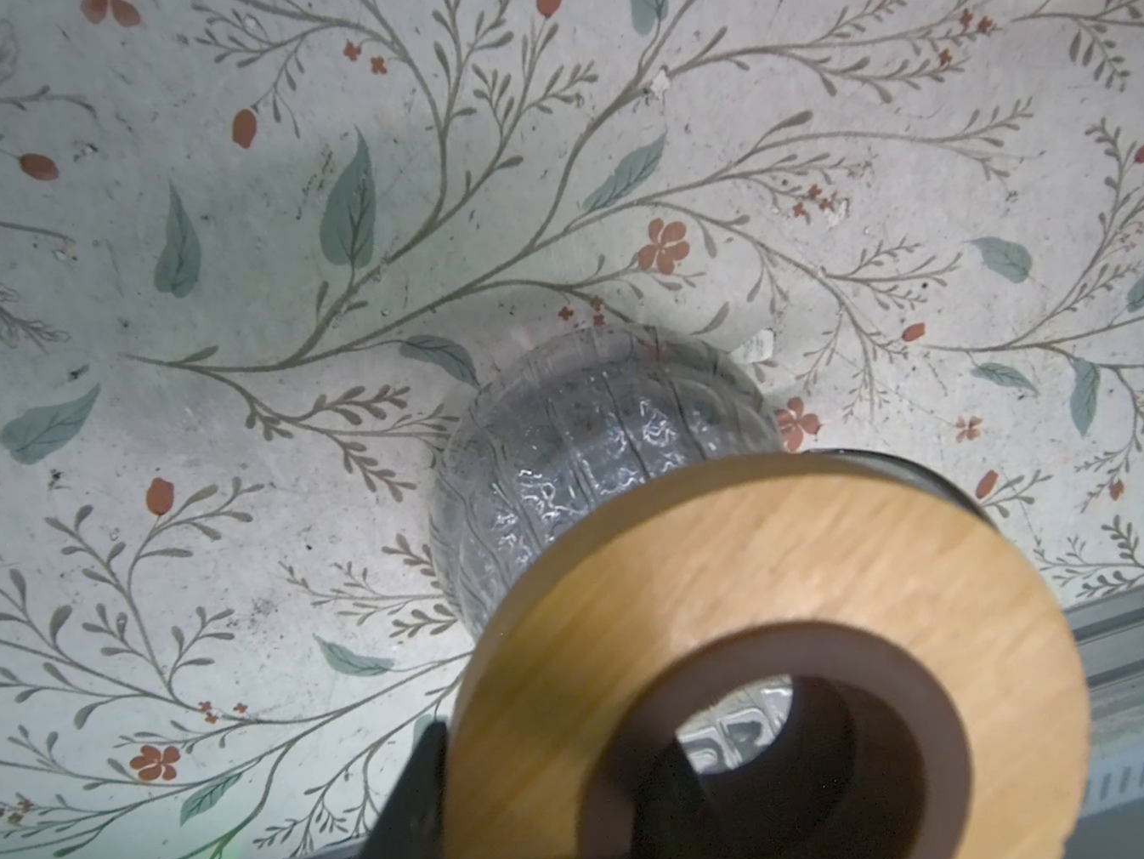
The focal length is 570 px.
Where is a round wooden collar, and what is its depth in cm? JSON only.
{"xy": [755, 567], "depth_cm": 7.6}
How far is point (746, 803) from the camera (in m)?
0.106
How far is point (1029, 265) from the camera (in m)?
0.191
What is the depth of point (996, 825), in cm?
8.9
